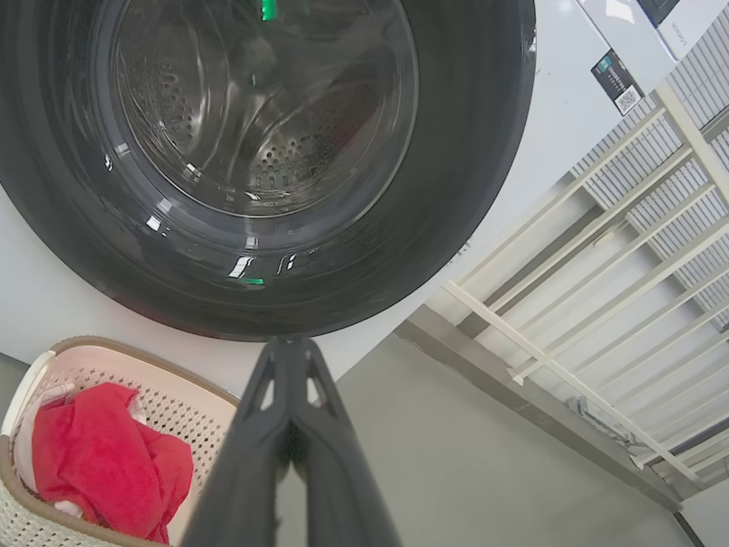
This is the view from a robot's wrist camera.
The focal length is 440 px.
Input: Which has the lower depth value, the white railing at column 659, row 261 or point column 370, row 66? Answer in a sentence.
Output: Comparing how far the white railing at column 659, row 261 and point column 370, row 66 are from the camera, the nearer is point column 370, row 66.
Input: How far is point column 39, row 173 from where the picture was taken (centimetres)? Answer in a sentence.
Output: From where the picture was taken, point column 39, row 173 is about 39.1cm away.
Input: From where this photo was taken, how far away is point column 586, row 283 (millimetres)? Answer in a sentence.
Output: From where the picture was taken, point column 586, row 283 is about 1800mm away.
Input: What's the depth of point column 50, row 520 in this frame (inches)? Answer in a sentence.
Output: From the lens, point column 50, row 520 is about 13.4in away.
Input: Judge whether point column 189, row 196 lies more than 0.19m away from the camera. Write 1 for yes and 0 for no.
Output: 1
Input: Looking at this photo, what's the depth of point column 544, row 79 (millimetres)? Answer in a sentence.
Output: Seen from the camera, point column 544, row 79 lies at a depth of 446mm.
